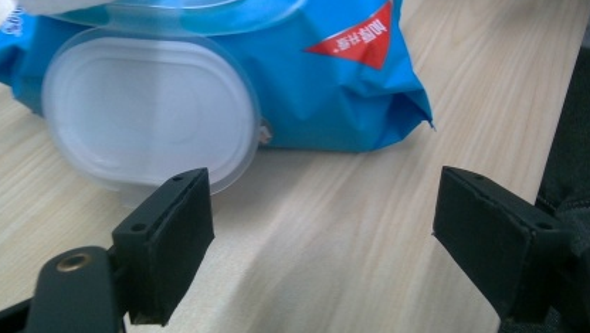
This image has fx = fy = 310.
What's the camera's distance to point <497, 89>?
Roughly 19.2 centimetres from the viewpoint.
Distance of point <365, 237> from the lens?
The camera is 14.4 centimetres from point <365, 237>.
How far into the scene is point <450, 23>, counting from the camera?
Maybe 22.5 centimetres.
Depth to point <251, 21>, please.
11.2 centimetres or so.
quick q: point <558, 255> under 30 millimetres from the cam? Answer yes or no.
No
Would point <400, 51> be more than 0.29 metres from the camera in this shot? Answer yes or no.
No
